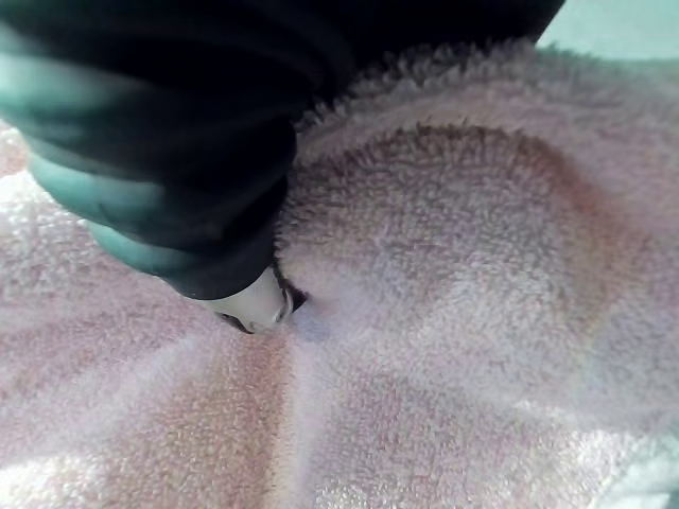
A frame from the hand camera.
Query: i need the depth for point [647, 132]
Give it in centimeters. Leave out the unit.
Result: 8.9
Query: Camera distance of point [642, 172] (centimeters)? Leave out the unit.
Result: 10.1
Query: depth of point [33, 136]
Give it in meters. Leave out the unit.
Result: 0.052
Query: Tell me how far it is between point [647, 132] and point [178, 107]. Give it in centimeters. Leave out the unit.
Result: 12.0
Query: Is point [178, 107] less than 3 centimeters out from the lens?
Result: No
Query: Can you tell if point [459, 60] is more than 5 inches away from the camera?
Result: No
